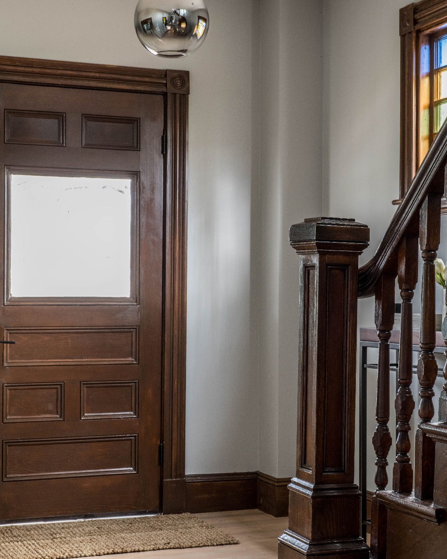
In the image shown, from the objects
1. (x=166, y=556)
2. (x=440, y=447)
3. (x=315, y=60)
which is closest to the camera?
(x=440, y=447)

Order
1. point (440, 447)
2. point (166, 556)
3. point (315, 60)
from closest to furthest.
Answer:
point (440, 447) → point (166, 556) → point (315, 60)

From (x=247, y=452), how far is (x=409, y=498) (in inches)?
108

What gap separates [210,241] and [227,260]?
14 cm

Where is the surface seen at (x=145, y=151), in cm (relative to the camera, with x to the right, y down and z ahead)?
(-40, -65, 494)

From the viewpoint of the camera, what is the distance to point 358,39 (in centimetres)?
478

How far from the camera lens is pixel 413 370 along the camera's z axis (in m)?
2.96

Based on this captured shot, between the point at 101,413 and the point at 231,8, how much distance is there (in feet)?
7.35

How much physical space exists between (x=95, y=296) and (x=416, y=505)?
2.79 m

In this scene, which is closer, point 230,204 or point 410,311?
point 410,311

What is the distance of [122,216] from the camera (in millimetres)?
4918

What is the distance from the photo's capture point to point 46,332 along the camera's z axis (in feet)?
15.6

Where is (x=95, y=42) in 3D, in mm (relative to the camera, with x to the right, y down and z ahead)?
(-642, -1189, 4854)

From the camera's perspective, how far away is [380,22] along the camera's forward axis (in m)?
4.60

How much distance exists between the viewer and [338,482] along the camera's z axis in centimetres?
254

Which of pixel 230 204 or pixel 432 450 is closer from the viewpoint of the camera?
pixel 432 450

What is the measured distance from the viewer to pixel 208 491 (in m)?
5.01

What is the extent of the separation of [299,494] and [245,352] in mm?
2572

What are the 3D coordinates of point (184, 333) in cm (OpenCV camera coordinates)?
(-20, 28, 498)

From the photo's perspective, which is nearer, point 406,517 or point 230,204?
point 406,517

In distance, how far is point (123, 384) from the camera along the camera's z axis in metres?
4.90

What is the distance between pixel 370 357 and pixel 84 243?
5.09 feet

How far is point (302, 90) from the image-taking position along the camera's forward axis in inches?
199
